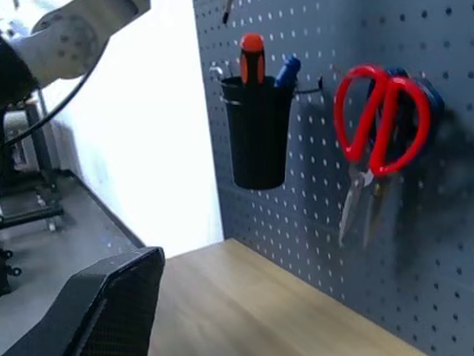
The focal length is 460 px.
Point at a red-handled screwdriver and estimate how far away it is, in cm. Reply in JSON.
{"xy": [252, 44], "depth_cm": 41.9}
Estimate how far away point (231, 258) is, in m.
0.740
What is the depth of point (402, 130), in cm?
38.9
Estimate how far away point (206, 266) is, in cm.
72.4
